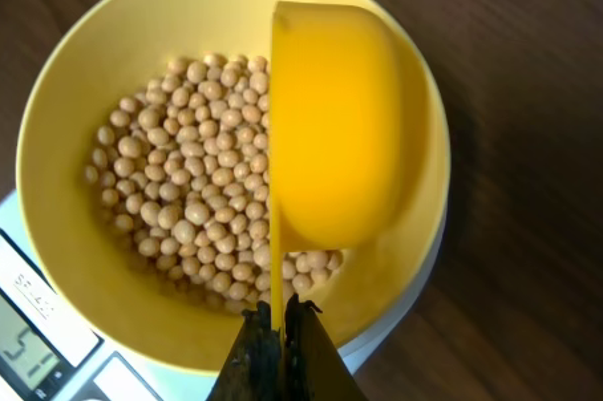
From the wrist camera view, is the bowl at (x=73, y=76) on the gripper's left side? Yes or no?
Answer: yes
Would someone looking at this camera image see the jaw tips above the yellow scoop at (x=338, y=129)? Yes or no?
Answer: No.
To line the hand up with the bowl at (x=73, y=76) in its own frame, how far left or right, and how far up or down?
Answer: Aligning the claw with the bowl at (x=73, y=76) in the gripper frame takes 59 mm left and 49 mm up.
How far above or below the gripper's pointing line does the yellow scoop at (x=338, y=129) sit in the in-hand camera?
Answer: In end-effector coordinates, the vertical delta from the gripper's pointing axis to the yellow scoop at (x=338, y=129) is 45 mm up.
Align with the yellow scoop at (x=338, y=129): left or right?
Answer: The side of the gripper that the yellow scoop at (x=338, y=129) is on is the right.
